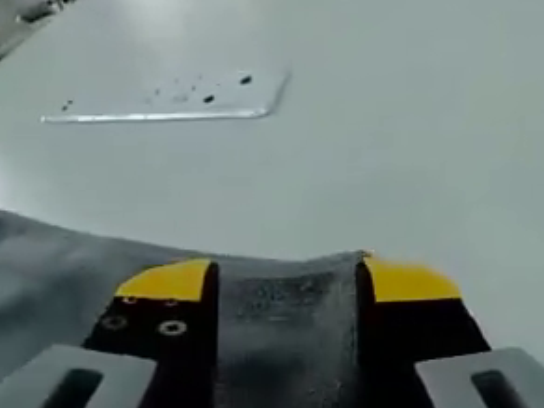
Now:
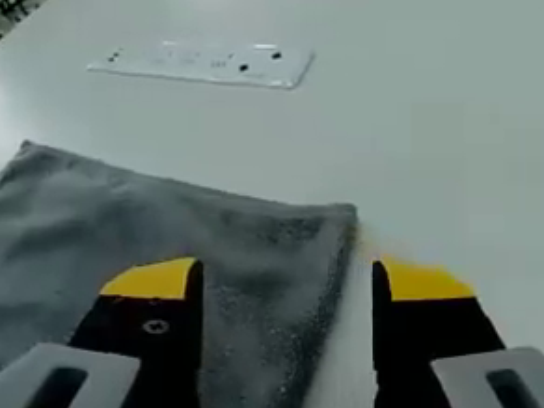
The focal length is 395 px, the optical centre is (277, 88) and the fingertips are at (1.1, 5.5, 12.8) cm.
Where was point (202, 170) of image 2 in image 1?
[167, 224]
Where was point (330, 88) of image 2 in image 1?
[314, 108]
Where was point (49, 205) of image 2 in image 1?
[1, 276]
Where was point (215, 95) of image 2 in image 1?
[182, 133]
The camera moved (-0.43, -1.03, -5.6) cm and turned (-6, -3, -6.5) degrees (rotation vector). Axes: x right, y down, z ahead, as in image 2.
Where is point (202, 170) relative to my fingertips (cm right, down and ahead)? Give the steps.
Match in image 1: (167, 224)
Lens distortion: too large to triangulate
Depth ≈ 28.5 cm
Right of the camera ≈ -5.6 cm
Down from the camera ≈ 6.1 cm
From the fingertips = (right, down, depth) - fingertips = (-5.6, 6.1, 28.5) - (1.1, 5.5, 12.8) = (-6.7, 0.6, 15.7) cm
Would closing now pinch that exact spot? no
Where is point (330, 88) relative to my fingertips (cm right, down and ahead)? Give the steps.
Match in image 1: (314, 108)
Lens distortion: small
Corrected for the turn = (314, 108) rotated by (6, 3, 6.5) degrees = (335, 72)
Disparity in y = 72 - 88 = -16 px
Pixels from centre = 72 - 88 = -16 px
Depth = (focal length × move down - pixels from centre × move ahead) / disparity = (395 × (-1.03) - (-16) × (-5.6)) / (-16) = (-406.85 - 89.6) / (-16) = -496.45 / (-16) = 31.0 cm
Right of the camera = (x - centre x) × depth / focal length = (330 - 277) × 31.0 / 395 = 4.2 cm
Down from the camera = (y - centre y) × depth / focal length = (88 - 88) × 31.0 / 395 = 0.0 cm
From the fingertips = (right, down, depth) - fingertips = (4.2, 0.0, 31.0) - (1.1, 5.5, 12.8) = (3.1, -5.5, 18.2) cm
Would closing now pinch that exact spot? no
